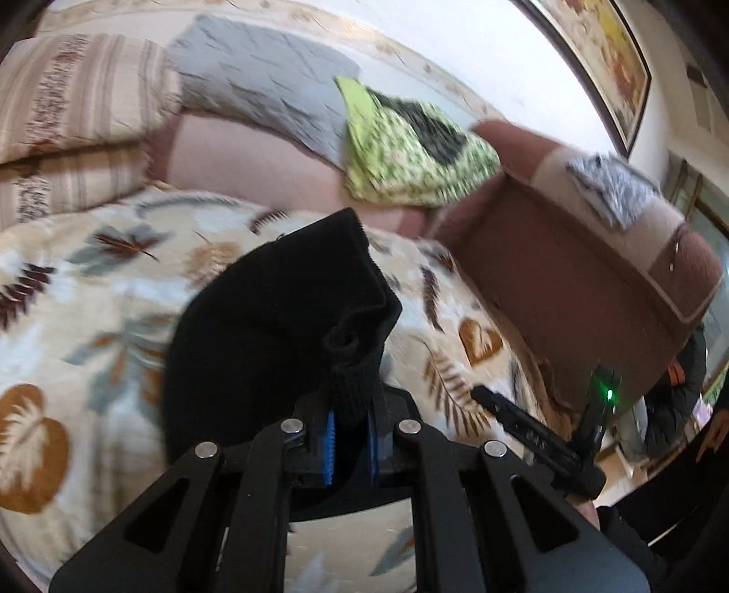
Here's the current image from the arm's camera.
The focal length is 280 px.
The surface at 501,412 and the surface at 533,244 sit about 609 millimeters from each other.
Relative to the surface at 501,412, the surface at 388,226 is further back by 534 millimeters.
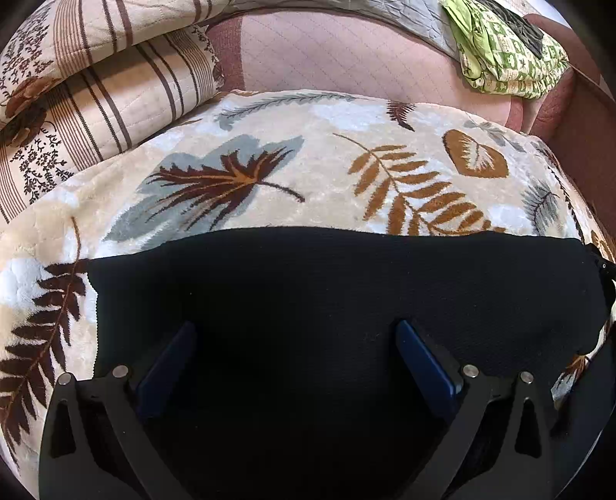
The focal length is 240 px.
The surface at 415,414 and the surface at 272,93 sit about 403 millimeters from each other.
